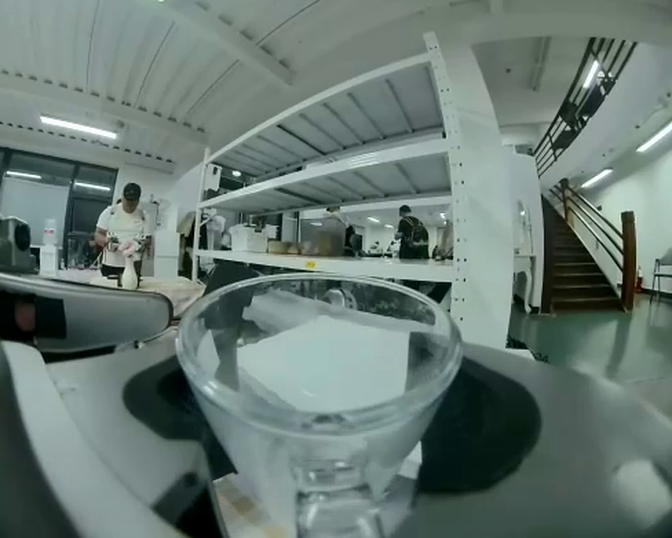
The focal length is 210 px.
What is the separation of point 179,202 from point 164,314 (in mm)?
5450

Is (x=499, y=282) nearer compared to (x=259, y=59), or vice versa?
(x=499, y=282)

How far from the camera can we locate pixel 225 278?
3.282ft

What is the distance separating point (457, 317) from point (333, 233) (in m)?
0.882

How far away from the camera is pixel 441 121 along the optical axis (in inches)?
38.71

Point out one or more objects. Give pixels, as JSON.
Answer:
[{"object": "cup", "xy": [316, 368]}]

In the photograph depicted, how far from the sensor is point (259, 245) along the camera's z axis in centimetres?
179.4

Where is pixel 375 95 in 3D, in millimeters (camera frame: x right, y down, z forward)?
(209, -847, 811)

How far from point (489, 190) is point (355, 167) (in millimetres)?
677

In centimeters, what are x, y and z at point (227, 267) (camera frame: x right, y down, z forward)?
(-57.3, 0.4, 103.3)

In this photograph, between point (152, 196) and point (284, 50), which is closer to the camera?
point (284, 50)

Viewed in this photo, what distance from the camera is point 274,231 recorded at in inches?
230.12

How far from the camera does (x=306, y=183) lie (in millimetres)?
1065

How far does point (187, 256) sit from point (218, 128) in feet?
9.905

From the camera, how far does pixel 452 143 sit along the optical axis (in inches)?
21.89

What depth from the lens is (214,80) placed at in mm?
1502

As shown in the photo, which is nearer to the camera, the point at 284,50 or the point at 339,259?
the point at 339,259

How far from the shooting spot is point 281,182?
3.235ft
